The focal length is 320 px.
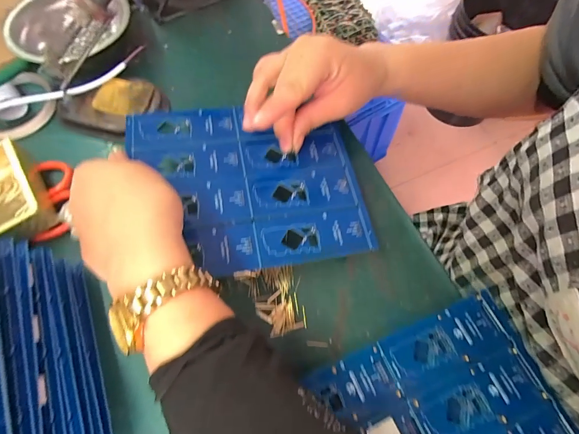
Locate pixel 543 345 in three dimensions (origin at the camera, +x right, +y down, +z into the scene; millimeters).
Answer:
(165, 84, 209)

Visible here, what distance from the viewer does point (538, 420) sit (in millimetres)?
215

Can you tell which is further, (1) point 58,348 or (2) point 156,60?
(2) point 156,60

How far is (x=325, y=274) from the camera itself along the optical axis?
10.72 inches

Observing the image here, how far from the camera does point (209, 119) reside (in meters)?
0.29

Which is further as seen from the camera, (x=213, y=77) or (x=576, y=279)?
(x=213, y=77)

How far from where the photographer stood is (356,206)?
27.2 centimetres

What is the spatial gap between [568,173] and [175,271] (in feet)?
0.68

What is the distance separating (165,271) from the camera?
0.521 ft

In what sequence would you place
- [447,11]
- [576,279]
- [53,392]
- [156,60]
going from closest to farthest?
[576,279] < [53,392] < [156,60] < [447,11]

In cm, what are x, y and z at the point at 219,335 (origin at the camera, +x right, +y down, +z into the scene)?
(-3.3, 5.5, 15.0)

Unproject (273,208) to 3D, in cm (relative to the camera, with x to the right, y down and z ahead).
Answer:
(-1.3, -0.7, 26.0)

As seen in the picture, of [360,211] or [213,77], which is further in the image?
[213,77]

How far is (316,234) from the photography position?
25.5 centimetres

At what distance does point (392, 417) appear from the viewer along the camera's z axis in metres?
0.22

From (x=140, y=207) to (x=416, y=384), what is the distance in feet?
0.71

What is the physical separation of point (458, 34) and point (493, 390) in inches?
45.41

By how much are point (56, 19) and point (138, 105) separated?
18.0 cm

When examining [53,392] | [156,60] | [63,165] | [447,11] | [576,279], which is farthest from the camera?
[447,11]

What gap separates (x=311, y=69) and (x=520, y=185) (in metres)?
0.16

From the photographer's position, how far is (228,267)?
0.24 metres

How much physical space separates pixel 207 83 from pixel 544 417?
18.01 inches

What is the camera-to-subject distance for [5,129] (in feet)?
1.10
